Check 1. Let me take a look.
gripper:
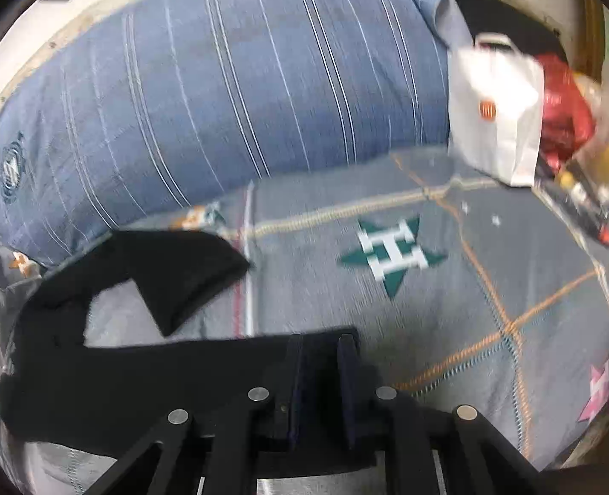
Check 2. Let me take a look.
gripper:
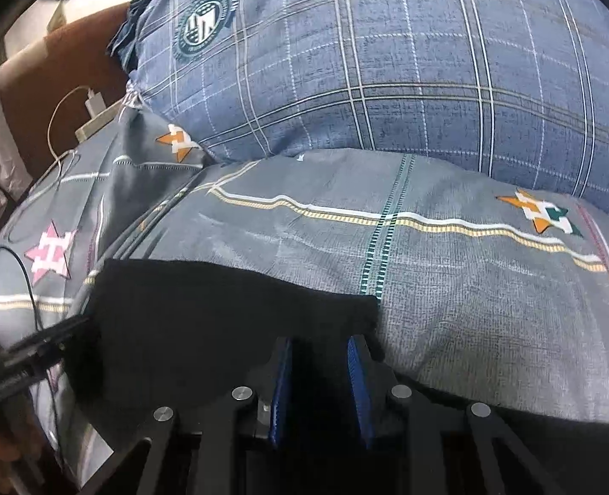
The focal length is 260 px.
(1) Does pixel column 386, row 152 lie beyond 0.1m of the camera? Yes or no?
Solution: Yes
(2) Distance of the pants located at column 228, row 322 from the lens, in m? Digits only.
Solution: 0.147
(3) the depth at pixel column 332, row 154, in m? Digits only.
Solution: 0.319
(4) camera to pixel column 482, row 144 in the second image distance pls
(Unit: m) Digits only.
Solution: 0.250
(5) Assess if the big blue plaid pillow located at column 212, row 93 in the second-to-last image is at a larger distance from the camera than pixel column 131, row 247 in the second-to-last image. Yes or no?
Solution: Yes
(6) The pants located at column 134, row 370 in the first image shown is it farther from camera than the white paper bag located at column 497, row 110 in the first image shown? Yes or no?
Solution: No
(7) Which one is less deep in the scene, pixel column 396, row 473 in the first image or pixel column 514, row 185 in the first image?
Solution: pixel column 396, row 473 in the first image
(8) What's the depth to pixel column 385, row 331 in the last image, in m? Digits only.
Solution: 0.137
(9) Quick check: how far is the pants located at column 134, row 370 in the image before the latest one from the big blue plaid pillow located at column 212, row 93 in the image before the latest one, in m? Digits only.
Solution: 0.391
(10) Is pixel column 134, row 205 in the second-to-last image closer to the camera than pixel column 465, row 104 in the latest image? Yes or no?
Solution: No
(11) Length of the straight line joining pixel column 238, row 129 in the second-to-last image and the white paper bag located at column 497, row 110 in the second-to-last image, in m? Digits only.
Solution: 0.403
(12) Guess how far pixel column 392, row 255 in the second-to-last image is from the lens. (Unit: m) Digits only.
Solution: 0.247
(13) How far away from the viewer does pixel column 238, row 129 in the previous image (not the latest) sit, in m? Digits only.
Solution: 0.383
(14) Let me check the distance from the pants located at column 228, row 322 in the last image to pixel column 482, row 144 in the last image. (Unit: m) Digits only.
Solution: 0.329
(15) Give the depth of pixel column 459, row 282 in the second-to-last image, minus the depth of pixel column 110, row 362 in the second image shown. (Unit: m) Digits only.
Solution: 0.074
